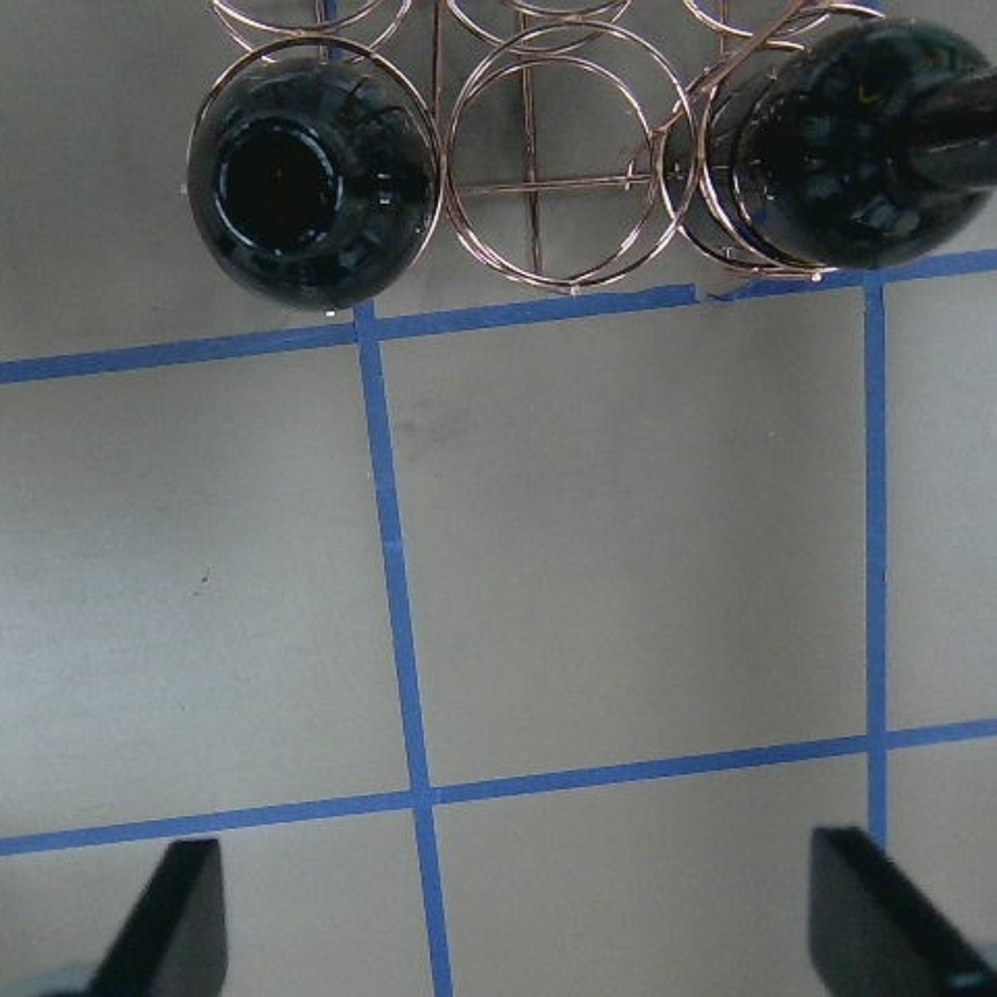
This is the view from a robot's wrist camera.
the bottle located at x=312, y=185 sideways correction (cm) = left: 3.7
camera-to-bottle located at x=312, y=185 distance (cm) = 18.7
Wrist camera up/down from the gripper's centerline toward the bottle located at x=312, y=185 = up
